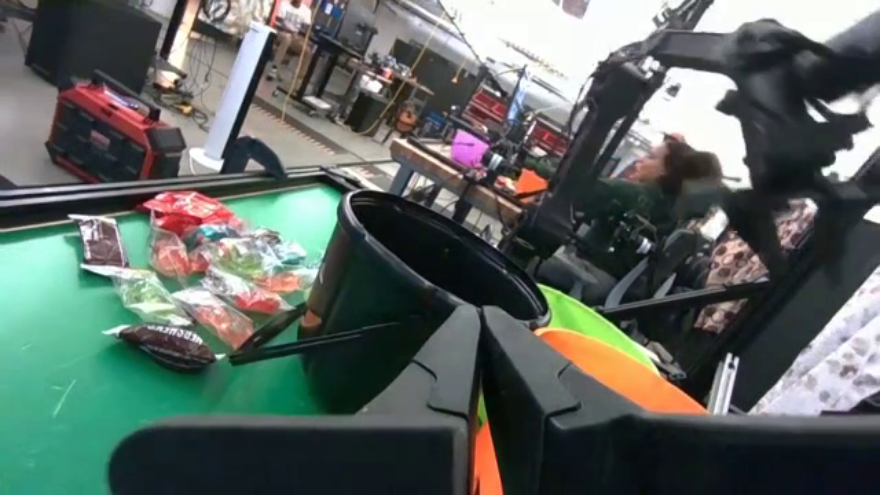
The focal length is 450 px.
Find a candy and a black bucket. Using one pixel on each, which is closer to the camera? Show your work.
Candy: at (172, 344), depth ≈ 28.5 cm
Black bucket: at (404, 283), depth ≈ 23.6 cm
Depths: 23.6 < 28.5
Answer: black bucket
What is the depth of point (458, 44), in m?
4.852
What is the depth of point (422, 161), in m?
1.794
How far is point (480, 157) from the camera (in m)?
2.096
